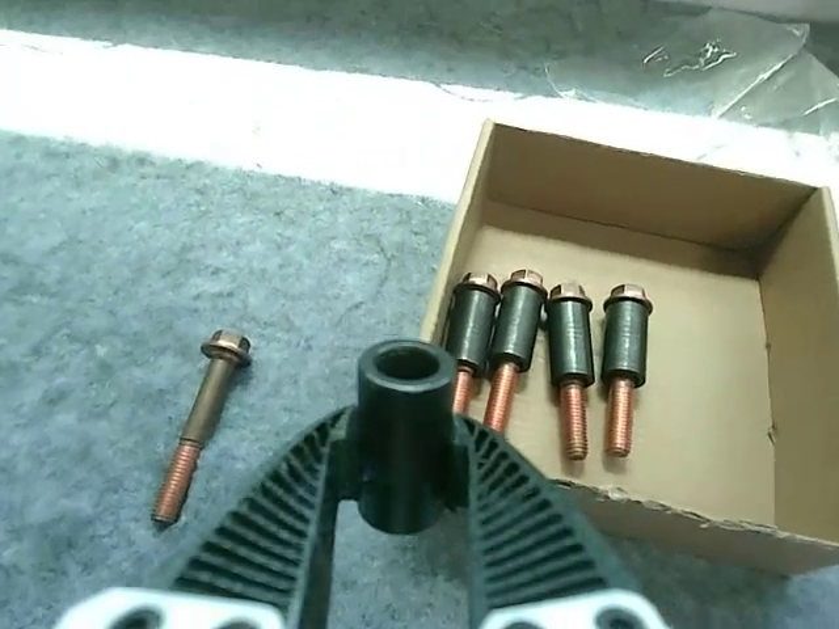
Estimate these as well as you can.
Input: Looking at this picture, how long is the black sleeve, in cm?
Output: 3.9 cm
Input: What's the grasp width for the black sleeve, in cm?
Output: 2.0 cm
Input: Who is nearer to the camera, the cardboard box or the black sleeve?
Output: The black sleeve
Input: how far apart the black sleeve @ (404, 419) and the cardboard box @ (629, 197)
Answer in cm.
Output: 21.5 cm
